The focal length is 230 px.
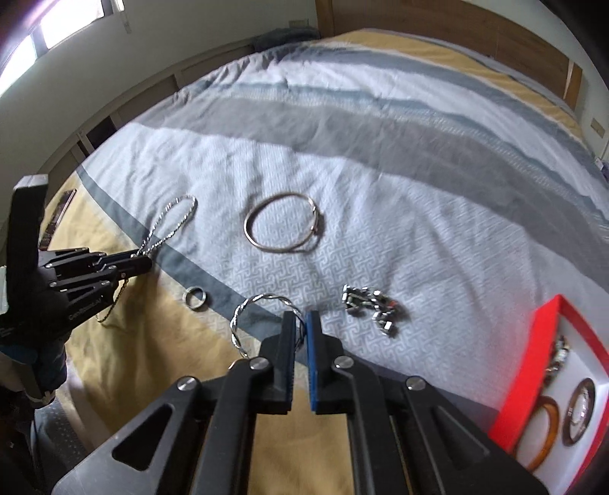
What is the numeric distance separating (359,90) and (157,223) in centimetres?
44.3

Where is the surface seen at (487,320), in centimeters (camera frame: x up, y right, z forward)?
(-4.9, 14.2, 13.1)

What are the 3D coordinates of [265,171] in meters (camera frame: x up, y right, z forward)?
(0.095, -0.040, 0.249)

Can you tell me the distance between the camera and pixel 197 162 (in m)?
0.281

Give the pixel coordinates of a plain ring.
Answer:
(196, 297)

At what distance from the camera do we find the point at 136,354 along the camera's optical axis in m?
0.152

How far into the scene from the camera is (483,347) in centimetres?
12.2

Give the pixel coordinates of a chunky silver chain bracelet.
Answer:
(376, 307)

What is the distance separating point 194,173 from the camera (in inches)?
10.53

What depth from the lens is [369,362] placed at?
0.136 metres

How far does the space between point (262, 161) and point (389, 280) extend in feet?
0.653

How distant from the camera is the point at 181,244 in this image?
0.208 meters

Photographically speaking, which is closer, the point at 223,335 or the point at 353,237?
the point at 223,335

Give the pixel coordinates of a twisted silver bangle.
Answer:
(243,324)

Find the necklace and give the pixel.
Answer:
[175,217]

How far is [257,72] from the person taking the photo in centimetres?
56.4

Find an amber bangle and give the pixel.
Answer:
(544, 434)

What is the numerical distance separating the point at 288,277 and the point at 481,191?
228 millimetres

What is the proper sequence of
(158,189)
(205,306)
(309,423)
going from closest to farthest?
(309,423)
(205,306)
(158,189)

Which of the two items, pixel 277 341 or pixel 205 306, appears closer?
pixel 277 341

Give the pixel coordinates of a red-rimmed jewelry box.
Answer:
[548,342]

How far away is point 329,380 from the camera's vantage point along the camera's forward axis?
0.073 meters

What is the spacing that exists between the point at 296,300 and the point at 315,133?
237mm
